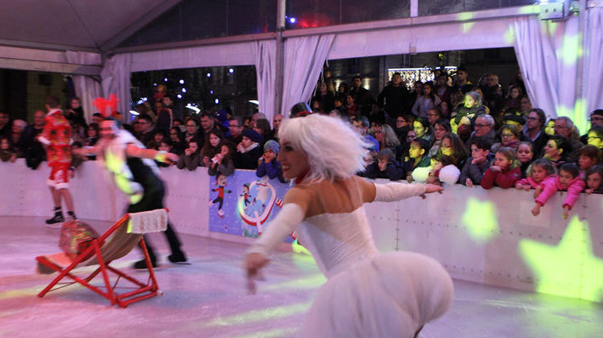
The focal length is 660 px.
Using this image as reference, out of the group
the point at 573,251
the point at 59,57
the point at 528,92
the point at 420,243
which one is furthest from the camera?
the point at 59,57

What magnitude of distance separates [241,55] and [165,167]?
10.7 ft

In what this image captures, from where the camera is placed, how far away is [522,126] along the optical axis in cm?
801

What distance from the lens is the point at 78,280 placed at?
5882 millimetres

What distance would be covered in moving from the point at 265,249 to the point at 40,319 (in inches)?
146

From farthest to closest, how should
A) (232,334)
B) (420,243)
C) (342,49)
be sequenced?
(342,49) → (420,243) → (232,334)

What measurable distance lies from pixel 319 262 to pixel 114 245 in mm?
3611

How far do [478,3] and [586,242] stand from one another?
4786 mm

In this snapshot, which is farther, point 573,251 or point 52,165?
point 52,165

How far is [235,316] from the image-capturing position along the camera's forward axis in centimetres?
557

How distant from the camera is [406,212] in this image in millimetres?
7450

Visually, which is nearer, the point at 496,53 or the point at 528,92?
the point at 528,92

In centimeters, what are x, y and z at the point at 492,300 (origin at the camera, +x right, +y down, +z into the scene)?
(178, 123, 606)

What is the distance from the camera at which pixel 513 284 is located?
6527 mm

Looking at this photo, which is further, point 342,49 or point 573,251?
point 342,49

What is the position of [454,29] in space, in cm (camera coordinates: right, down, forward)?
(230, -209, 997)

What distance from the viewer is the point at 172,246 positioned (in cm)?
775

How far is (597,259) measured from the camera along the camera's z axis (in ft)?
19.4

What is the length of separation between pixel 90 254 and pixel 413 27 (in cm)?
649

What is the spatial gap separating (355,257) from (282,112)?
9.38m

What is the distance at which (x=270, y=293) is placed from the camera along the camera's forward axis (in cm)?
632

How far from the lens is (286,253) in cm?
854

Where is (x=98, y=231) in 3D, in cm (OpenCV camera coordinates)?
(-308, 95, 1006)
